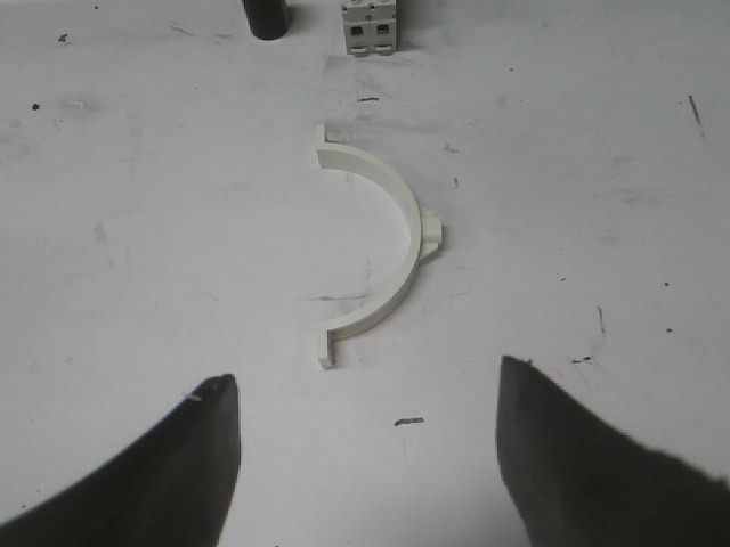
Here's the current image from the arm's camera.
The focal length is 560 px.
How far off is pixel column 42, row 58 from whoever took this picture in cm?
41.8
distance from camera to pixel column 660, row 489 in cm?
7.0
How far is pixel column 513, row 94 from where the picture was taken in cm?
37.8
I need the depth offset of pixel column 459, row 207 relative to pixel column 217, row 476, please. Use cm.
24.4
